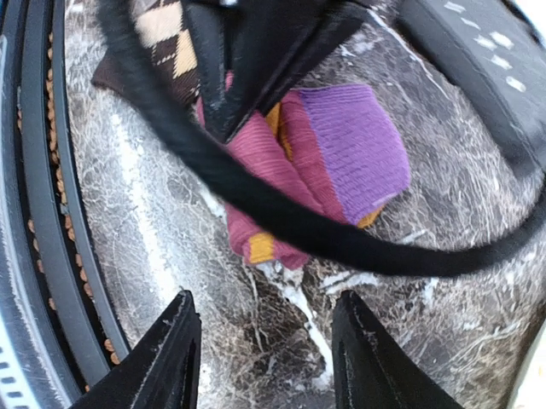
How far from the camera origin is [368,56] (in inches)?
6.56

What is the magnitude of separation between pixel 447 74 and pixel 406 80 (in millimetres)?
42

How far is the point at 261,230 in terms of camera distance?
0.117m

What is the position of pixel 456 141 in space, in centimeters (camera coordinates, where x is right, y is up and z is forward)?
(12.9, 4.3, 16.4)

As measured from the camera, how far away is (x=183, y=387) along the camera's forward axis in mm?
67

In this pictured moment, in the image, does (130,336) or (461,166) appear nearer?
(130,336)

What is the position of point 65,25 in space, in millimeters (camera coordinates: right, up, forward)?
(-151, 137, 157)

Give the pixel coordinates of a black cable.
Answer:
[281, 213]

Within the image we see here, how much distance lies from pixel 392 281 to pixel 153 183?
14.1cm

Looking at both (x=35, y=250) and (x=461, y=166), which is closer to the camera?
(x=35, y=250)

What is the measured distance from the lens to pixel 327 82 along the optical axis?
6.35 inches

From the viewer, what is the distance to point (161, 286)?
0.140m

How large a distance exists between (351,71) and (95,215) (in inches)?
6.84

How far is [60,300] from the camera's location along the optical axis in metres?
0.134

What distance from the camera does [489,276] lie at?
0.154 m

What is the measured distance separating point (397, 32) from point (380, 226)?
14.2cm

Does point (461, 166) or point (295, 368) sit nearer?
point (295, 368)

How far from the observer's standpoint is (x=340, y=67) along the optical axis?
0.164 metres
